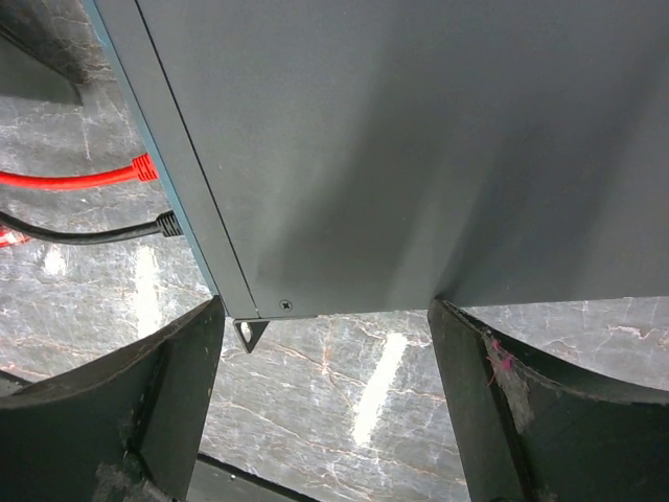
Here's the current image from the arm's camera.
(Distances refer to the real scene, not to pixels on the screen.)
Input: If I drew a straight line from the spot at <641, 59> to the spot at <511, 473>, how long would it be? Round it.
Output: roughly 0.10 metres
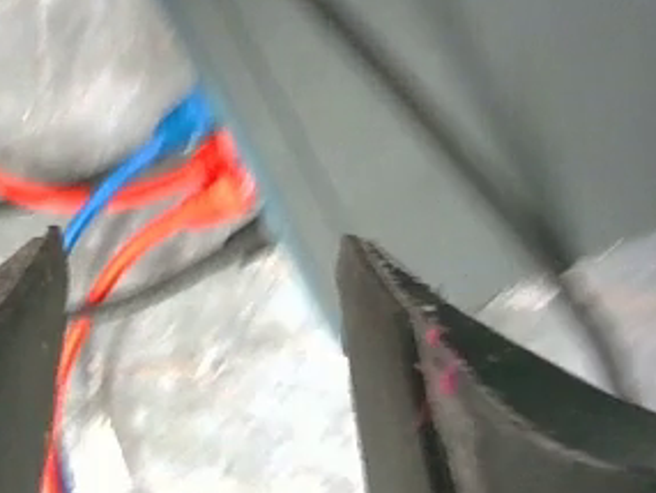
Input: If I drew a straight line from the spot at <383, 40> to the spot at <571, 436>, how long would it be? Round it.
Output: roughly 0.17 metres
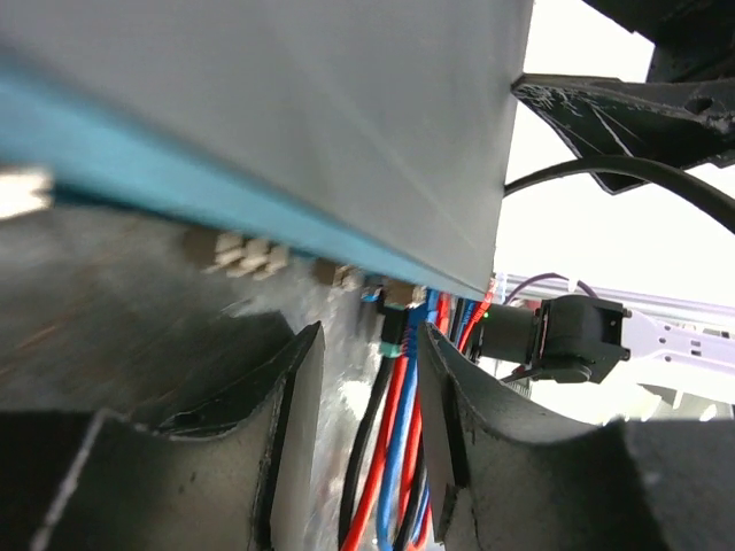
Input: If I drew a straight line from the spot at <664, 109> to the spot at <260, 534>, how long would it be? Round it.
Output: roughly 0.22 metres
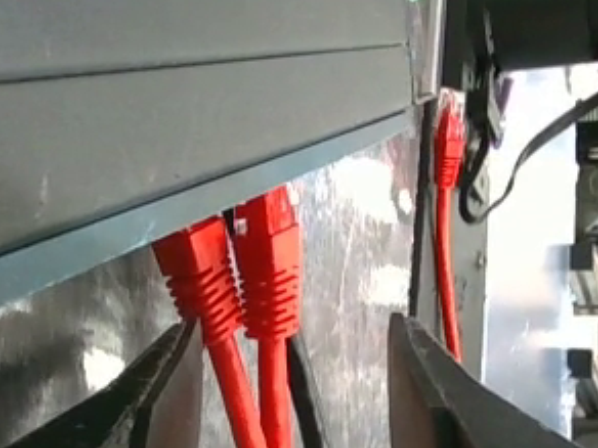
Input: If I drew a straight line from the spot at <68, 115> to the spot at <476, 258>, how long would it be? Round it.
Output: roughly 0.38 metres
